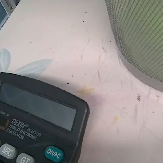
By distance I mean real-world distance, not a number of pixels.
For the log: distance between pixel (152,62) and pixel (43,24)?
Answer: 23.4 centimeters
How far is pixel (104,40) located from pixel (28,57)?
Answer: 11.7 centimeters
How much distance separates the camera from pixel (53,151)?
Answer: 17.7 centimeters
